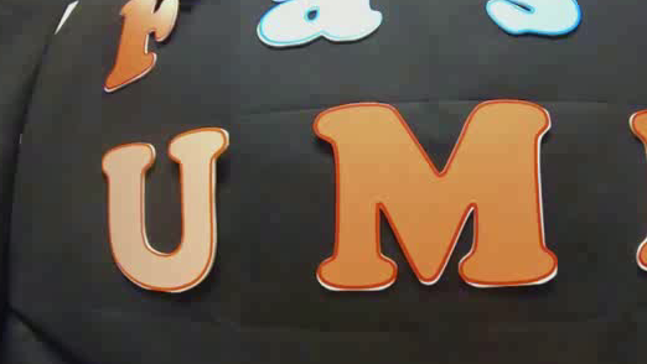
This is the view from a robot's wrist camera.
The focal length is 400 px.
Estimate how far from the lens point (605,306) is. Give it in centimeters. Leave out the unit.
50.3
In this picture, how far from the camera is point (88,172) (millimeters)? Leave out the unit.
755
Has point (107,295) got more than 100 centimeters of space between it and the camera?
No
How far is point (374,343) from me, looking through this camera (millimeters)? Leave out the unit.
572
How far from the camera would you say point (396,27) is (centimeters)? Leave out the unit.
65.7
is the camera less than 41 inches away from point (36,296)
Yes
